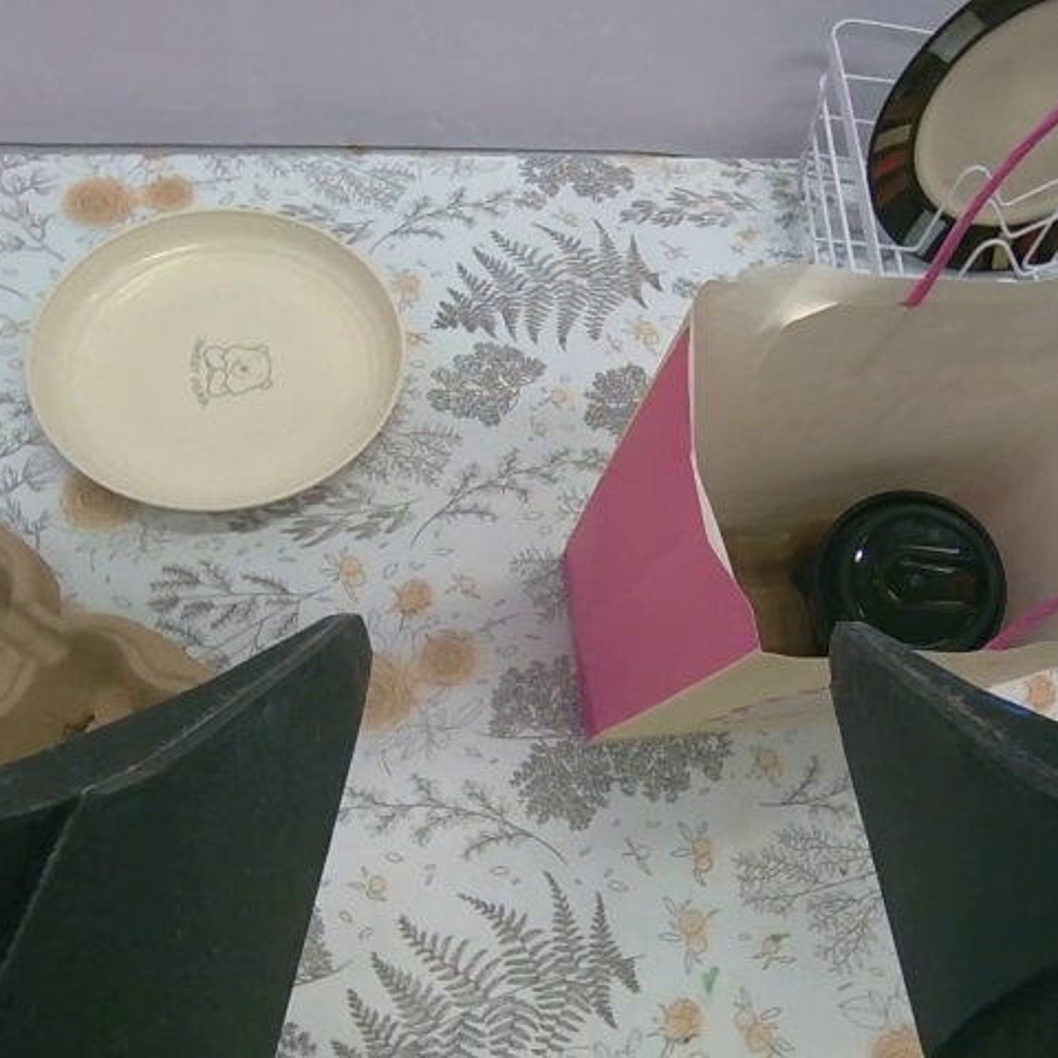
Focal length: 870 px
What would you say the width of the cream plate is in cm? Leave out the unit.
19.6
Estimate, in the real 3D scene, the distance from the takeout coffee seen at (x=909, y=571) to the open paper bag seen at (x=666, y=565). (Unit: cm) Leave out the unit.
15.4
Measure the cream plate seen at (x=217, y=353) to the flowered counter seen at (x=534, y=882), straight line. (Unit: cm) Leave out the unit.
34.3
